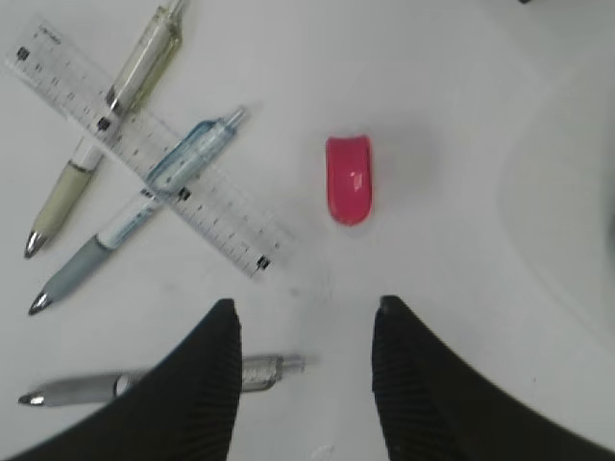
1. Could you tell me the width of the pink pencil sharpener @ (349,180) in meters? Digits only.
0.019
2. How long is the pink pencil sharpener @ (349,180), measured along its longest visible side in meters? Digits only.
0.038
